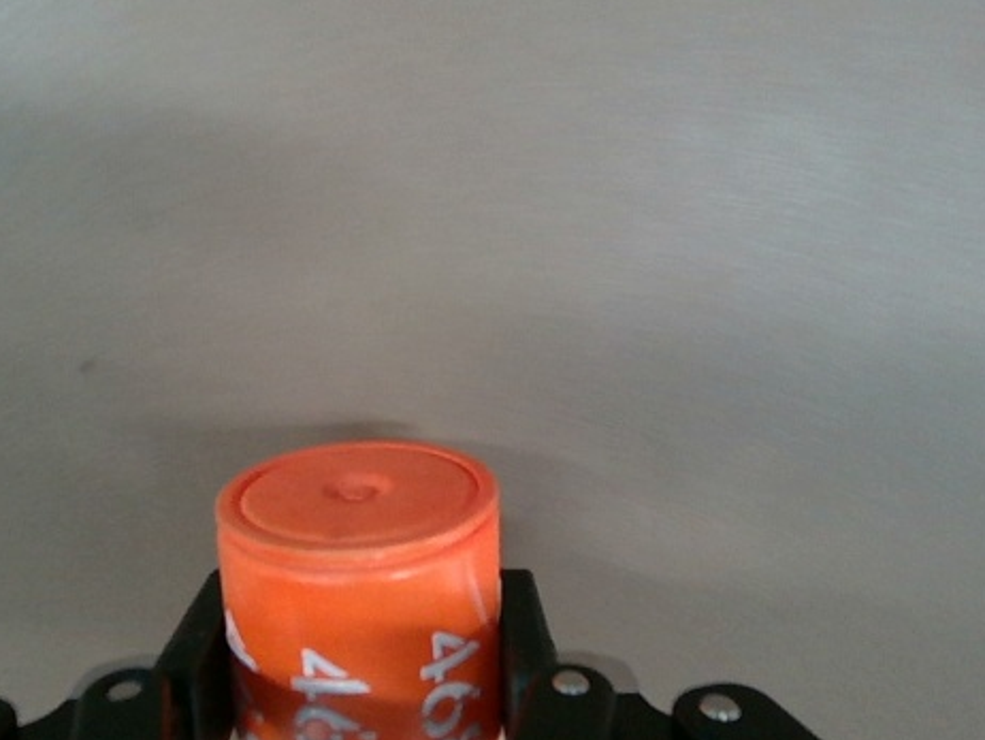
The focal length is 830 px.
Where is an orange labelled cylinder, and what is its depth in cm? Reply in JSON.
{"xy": [359, 547], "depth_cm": 11.6}
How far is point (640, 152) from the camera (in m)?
0.161
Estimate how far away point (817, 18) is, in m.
0.158
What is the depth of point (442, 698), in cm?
12.3
